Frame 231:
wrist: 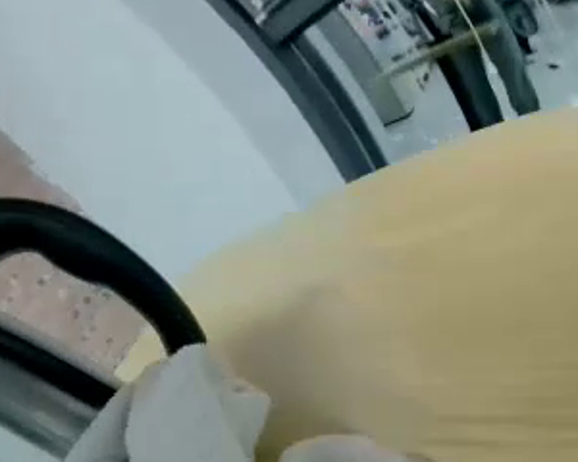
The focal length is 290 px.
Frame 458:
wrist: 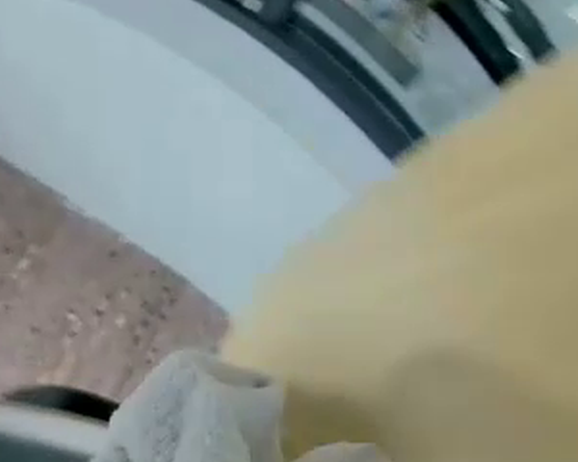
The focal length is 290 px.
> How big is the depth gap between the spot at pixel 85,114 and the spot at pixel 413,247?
The spot at pixel 85,114 is more remote from the camera than the spot at pixel 413,247 by 529 mm.
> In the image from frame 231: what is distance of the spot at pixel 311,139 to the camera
The distance between the lens and the spot at pixel 311,139 is 860 mm.
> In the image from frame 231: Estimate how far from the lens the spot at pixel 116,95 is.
The camera sees the spot at pixel 116,95 at a depth of 772 mm.
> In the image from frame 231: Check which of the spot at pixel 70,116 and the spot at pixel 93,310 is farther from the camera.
Given the spot at pixel 70,116 and the spot at pixel 93,310, the farther one from the lens is the spot at pixel 93,310.
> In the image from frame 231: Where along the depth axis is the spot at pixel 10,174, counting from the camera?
The picture puts the spot at pixel 10,174 at a depth of 1111 mm.
